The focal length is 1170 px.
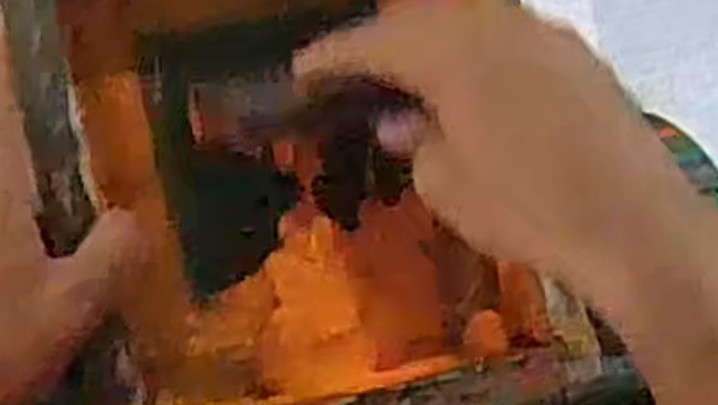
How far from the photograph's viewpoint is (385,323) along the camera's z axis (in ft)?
1.76

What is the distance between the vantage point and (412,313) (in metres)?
0.54

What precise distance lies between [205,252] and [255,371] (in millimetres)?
59

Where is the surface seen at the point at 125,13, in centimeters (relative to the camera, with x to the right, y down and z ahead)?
(-10.1, -8.1, 50.1)

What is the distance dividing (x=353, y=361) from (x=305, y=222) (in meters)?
0.07

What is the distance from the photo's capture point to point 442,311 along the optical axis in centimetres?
54.1

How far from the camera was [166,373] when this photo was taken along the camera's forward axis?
515 millimetres

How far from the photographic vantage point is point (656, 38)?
0.59 metres

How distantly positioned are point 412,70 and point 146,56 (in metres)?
0.14

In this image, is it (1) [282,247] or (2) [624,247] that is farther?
(1) [282,247]

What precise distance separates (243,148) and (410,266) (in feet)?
0.31

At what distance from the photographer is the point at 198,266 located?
1.712 feet

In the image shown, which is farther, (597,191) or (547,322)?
(547,322)

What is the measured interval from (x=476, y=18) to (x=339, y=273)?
0.16 metres

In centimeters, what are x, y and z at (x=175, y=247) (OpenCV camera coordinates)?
(-8.2, 2.0, 51.8)

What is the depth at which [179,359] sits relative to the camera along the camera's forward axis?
1.696 feet

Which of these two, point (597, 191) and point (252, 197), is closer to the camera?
point (597, 191)

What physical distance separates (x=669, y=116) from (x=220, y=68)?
224 millimetres

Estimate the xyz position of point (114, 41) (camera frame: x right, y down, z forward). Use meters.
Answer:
(-0.106, -0.069, 0.502)

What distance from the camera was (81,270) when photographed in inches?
18.27

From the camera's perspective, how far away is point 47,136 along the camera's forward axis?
475 millimetres
